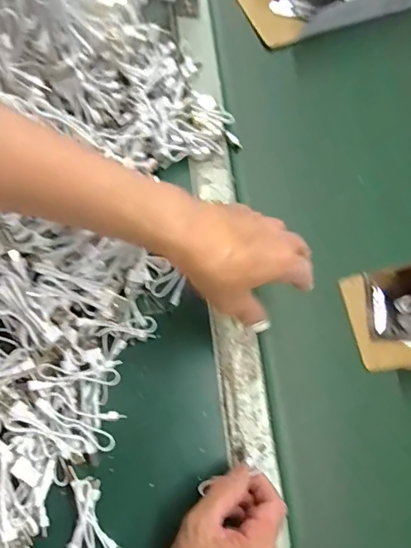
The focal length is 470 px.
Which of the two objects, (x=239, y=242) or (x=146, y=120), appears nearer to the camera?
(x=239, y=242)

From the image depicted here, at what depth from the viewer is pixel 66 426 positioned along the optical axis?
35.5 centimetres

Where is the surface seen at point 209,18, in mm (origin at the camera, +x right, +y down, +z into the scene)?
(1, -281, 544)

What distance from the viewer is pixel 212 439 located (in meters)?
0.39

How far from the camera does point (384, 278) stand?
48.9cm

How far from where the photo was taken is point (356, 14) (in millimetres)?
551

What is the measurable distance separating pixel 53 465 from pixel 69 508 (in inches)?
1.49

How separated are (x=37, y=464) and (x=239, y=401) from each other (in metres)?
0.18

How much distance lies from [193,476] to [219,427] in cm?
4.6

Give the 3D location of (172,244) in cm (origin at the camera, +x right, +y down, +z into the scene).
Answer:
(-2.1, -1.6, 27.7)

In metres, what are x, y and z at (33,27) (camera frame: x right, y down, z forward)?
(-0.130, -0.182, 0.353)

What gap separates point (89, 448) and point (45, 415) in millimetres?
44

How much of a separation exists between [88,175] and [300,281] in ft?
0.61

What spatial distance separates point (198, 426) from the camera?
39.2 cm

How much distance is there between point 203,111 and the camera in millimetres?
498

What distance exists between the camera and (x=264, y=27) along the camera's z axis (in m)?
0.56

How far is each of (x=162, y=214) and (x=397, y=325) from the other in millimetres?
313

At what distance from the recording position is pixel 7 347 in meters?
0.36

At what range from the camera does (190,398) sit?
40.1 cm
